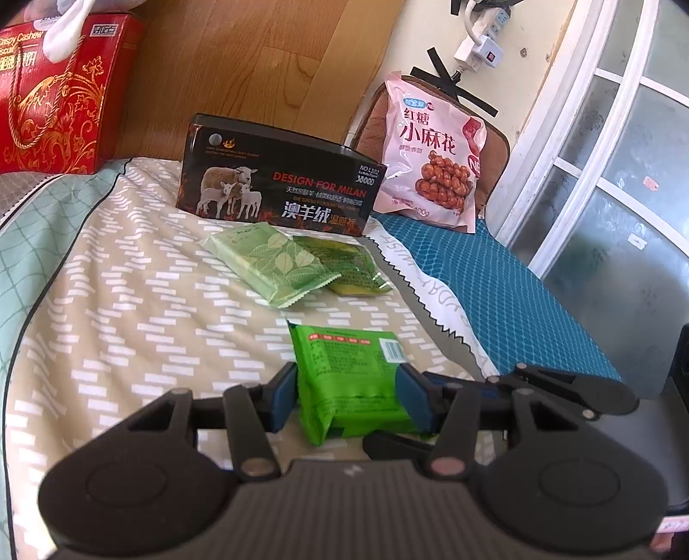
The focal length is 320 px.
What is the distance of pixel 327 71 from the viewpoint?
1.262 feet

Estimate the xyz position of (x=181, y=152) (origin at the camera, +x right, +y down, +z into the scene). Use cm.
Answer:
(-24.7, -20.9, 38.4)

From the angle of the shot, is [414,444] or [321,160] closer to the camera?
[414,444]

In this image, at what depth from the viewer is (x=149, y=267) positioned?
0.591 ft

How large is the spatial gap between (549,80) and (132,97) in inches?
32.05

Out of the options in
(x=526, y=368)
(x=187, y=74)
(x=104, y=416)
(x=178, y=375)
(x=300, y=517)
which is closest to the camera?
(x=300, y=517)

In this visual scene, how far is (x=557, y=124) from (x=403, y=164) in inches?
17.85

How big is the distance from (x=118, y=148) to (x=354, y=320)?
413 mm

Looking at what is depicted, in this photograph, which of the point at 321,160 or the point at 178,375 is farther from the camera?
the point at 321,160

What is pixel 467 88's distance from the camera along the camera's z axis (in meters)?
0.493

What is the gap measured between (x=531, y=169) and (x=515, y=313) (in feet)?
1.574

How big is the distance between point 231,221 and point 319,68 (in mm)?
286

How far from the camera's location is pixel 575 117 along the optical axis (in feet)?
1.674

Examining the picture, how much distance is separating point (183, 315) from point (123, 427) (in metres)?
0.109

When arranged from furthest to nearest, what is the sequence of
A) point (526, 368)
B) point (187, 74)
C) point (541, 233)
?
1. point (541, 233)
2. point (187, 74)
3. point (526, 368)

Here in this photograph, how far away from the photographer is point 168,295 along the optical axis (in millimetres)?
171

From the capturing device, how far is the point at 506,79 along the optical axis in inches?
19.76

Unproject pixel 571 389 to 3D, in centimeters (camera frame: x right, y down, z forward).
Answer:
(12.4, 5.3, 14.6)

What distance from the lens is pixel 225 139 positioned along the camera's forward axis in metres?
0.230

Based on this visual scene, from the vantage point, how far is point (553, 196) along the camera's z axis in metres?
0.598

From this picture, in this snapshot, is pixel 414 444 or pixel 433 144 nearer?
pixel 414 444

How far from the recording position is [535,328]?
0.328m

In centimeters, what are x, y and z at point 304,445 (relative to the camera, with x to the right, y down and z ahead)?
(-2.2, 6.8, 13.5)
